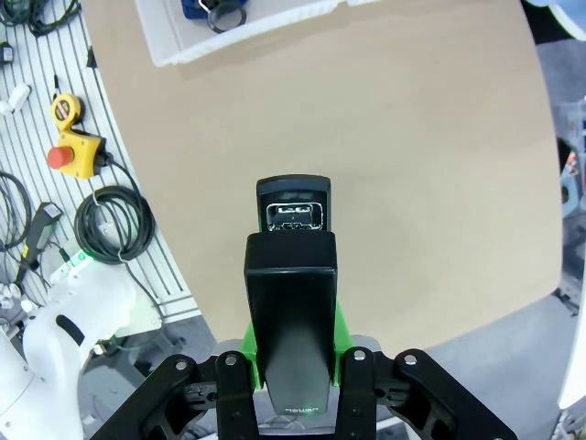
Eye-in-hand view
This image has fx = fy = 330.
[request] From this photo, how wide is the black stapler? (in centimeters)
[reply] about 2.5 cm
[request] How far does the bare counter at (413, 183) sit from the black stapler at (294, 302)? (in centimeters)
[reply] about 35.6 cm
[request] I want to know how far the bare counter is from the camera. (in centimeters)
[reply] about 40.7 cm
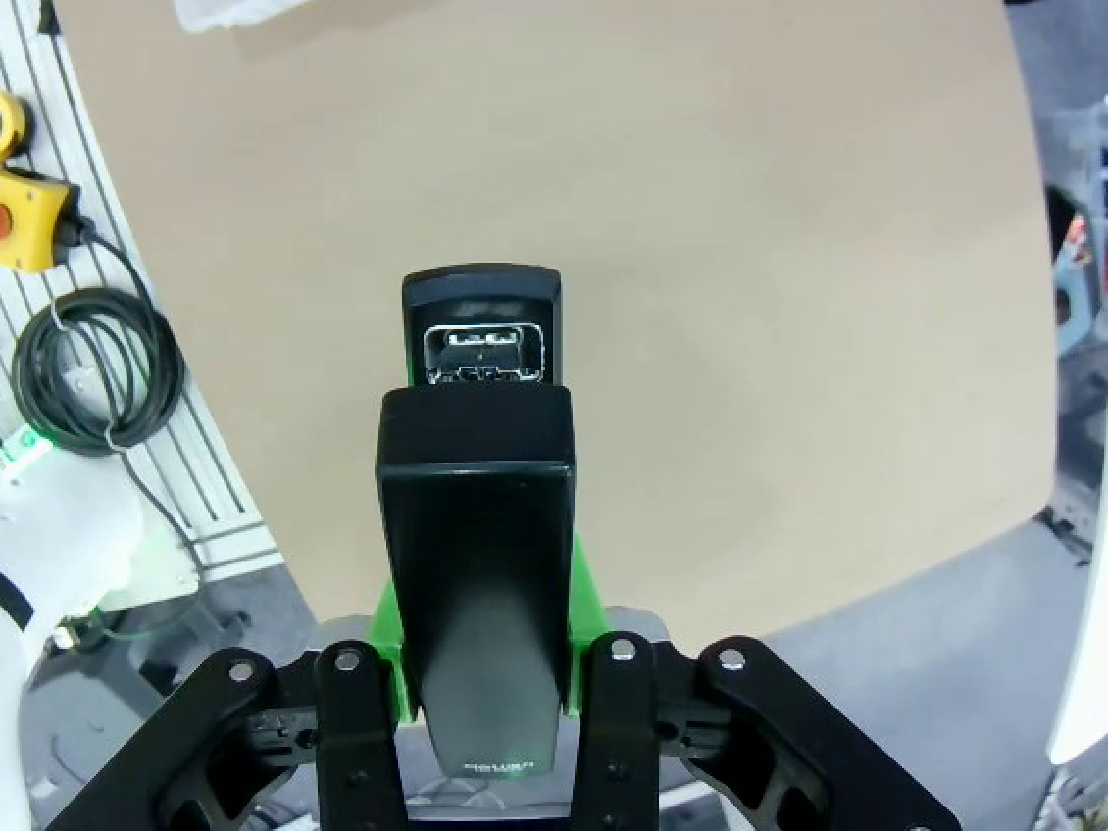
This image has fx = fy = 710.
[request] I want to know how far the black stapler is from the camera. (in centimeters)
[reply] about 9.7 cm
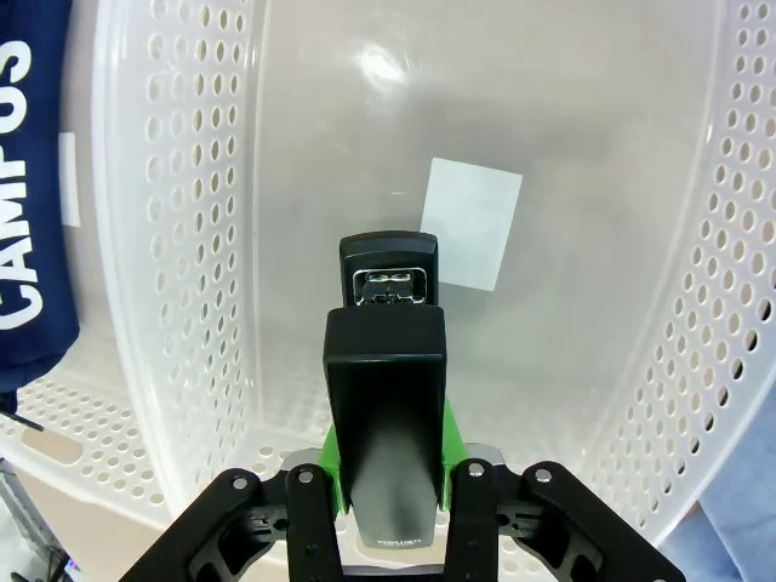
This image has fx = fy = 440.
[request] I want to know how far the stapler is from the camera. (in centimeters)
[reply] about 9.5 cm
